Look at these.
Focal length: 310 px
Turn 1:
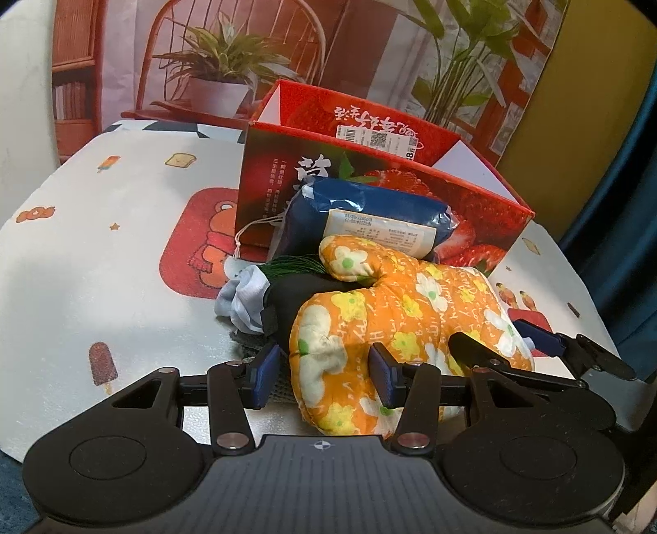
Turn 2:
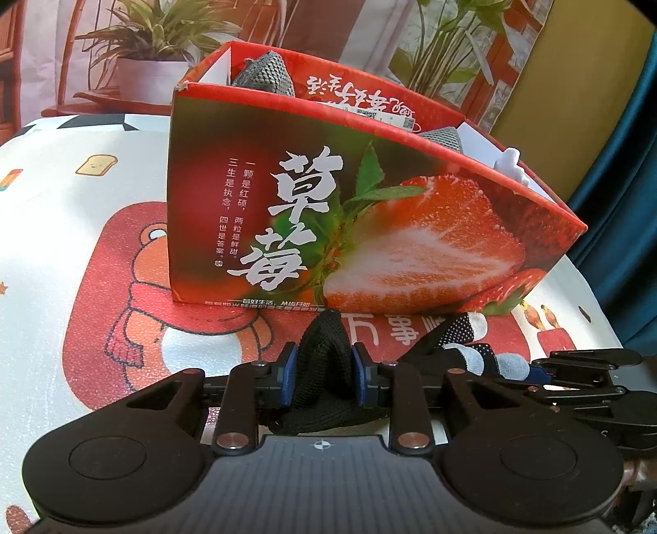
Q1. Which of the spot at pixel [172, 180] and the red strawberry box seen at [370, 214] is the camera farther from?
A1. red strawberry box seen at [370, 214]

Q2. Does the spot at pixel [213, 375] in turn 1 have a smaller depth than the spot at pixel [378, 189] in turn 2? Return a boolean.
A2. true

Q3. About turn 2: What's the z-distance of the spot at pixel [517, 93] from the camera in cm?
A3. 50.6

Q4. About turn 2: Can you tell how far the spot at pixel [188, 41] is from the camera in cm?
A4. 35.8

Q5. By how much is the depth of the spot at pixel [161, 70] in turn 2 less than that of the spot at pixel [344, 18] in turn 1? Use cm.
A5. 7.1

